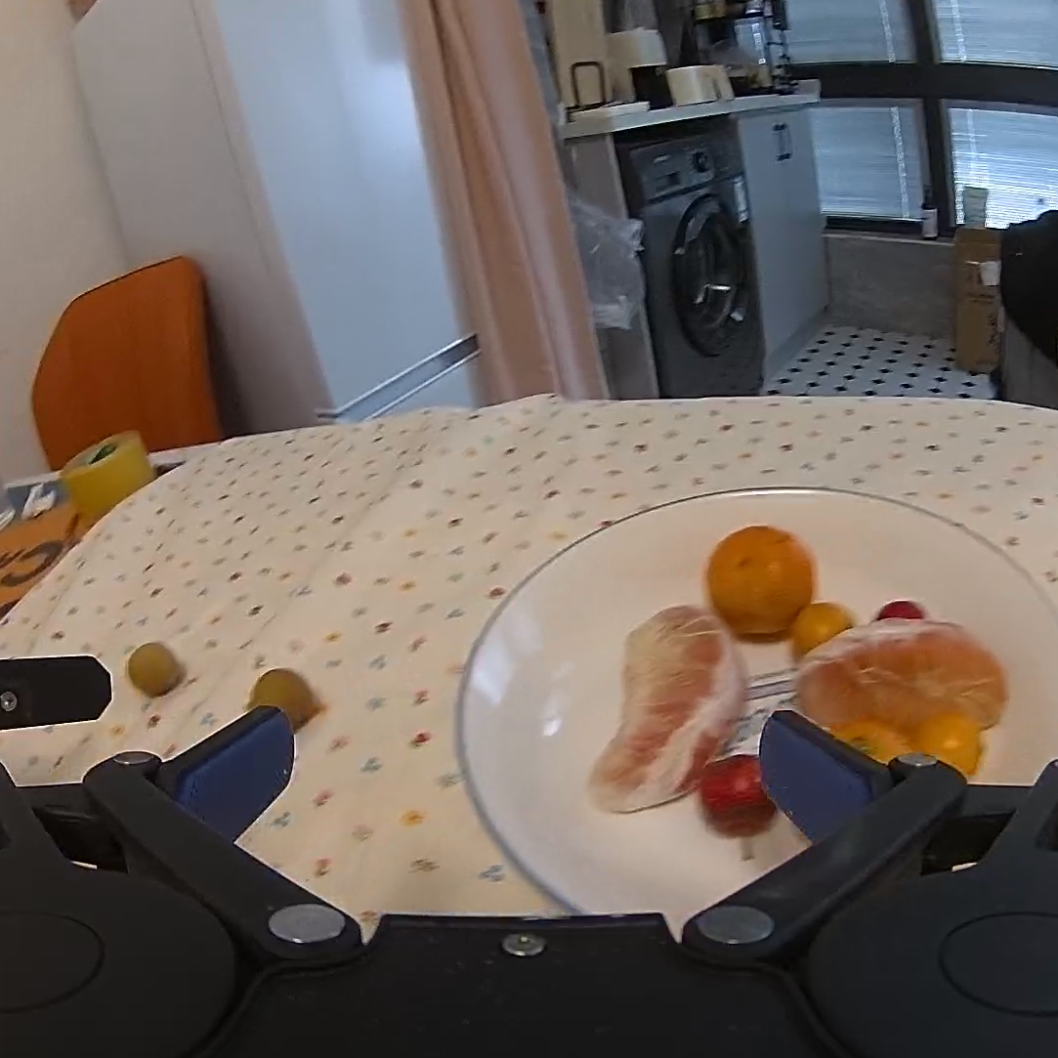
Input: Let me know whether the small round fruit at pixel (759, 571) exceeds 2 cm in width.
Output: yes
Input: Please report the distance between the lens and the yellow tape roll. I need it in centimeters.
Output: 52.4 cm
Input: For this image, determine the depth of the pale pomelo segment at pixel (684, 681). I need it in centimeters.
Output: 23.6 cm
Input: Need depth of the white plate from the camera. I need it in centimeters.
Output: 25.9 cm
